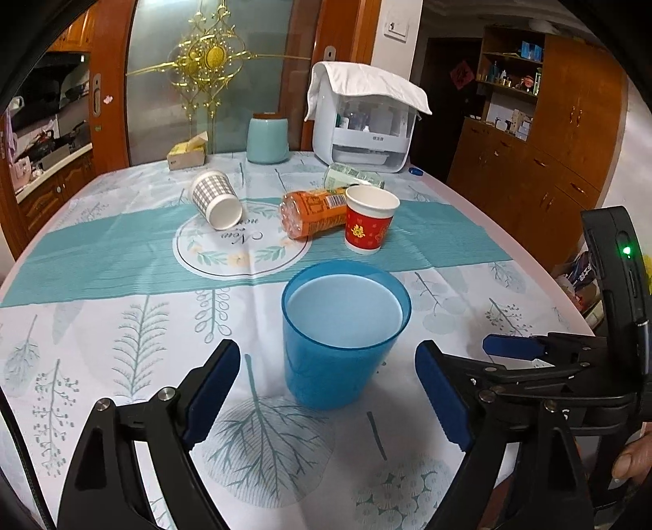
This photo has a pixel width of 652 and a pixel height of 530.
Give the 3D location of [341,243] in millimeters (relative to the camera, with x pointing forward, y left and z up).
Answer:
(349, -24, 47)

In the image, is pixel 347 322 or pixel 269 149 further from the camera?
pixel 269 149

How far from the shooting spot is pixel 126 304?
0.212 m

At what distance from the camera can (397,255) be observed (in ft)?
1.132

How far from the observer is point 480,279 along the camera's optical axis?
333mm

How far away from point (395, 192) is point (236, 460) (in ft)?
1.873

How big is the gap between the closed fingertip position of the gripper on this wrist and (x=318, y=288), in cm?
3.1

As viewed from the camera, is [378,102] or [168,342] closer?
[168,342]

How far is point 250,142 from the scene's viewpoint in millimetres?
558

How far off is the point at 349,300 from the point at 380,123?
61.8cm

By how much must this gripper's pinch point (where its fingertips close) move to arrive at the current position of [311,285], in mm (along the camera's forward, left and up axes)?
(13, 7, 30)

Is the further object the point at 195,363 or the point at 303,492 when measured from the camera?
the point at 195,363

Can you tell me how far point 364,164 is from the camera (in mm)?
631

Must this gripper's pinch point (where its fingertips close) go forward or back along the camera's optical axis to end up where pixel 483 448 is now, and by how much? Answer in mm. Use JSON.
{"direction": "back", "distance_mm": 84}

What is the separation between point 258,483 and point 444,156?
100.09 inches

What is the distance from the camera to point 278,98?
64.0 cm

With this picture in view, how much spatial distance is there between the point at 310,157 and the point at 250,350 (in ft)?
2.044

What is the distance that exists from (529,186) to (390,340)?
1921mm

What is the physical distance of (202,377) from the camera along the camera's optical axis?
0.264 feet

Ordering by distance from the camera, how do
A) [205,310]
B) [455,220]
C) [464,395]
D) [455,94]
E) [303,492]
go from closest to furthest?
[464,395]
[303,492]
[205,310]
[455,220]
[455,94]

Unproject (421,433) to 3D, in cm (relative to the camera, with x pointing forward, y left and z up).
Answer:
(16.1, -7.8, -12.6)

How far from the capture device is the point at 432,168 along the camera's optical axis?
2094 millimetres

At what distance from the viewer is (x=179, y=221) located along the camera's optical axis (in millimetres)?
342

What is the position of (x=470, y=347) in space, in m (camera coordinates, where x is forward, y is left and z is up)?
(0.232, -0.159, -0.077)

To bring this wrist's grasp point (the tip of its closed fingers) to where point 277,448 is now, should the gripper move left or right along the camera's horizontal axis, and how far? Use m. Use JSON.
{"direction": "left", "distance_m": 0.033}

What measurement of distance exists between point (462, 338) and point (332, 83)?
541mm

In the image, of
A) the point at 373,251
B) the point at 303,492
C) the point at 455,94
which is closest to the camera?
the point at 303,492
